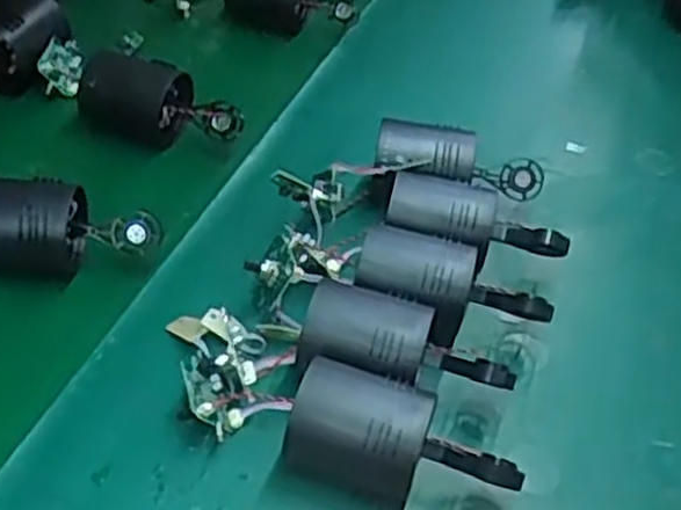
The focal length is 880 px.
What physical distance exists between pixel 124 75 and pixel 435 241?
0.892 feet

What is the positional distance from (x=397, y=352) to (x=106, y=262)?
0.665 feet

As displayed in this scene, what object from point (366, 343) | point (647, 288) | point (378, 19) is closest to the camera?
point (366, 343)

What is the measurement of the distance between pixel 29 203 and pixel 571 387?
0.341 meters

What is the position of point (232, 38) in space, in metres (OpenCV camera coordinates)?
(-0.105, -0.211, 0.858)

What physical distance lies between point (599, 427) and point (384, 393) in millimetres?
144

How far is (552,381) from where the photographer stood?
516 mm

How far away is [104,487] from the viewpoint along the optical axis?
1.433 ft

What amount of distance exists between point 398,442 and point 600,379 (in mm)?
167

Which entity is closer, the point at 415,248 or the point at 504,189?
the point at 415,248

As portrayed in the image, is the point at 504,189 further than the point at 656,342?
Yes

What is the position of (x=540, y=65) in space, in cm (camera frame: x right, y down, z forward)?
(20.0, -19.1, 88.3)

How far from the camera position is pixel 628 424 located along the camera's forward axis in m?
0.498

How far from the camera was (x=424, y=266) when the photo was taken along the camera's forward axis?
50.4cm

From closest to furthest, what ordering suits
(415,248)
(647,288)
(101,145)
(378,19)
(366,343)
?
(366,343) → (415,248) → (647,288) → (101,145) → (378,19)

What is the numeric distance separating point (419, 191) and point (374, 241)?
5.5 centimetres

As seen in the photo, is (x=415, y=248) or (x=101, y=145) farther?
(x=101, y=145)

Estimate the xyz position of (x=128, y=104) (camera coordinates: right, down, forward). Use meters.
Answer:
(-0.155, -0.110, 0.643)

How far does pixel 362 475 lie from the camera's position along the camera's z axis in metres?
0.430

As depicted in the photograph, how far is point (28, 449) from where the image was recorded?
44.9 cm

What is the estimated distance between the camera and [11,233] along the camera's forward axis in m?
0.518

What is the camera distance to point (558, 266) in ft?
1.905

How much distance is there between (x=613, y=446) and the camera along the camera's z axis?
48.6 cm
